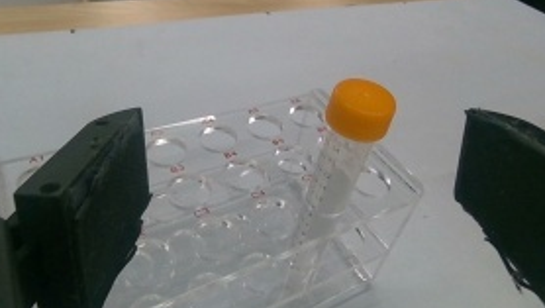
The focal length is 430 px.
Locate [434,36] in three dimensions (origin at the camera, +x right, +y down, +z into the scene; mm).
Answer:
(182, -133, 477)

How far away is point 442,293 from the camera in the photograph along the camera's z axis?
0.762 feet

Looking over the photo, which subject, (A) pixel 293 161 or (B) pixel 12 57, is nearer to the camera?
(A) pixel 293 161

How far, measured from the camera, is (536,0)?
1.17 m

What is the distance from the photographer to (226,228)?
0.15 metres

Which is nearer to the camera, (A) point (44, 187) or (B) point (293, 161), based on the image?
(A) point (44, 187)

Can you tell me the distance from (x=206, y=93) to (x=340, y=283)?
17.9cm

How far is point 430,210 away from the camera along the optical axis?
276 millimetres

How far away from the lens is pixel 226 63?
1.204 ft

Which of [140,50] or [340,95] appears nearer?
[340,95]

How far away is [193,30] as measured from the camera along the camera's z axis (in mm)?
403

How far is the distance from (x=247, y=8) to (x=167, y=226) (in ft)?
1.35

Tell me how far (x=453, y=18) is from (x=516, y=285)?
38.1 centimetres

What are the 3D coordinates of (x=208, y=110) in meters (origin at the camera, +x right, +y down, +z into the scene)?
(-0.048, -0.032, 0.316)

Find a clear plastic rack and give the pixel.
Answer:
(236,226)

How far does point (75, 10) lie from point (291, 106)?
1.113 feet

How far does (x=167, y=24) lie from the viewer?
0.40 m

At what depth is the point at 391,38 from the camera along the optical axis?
0.46m
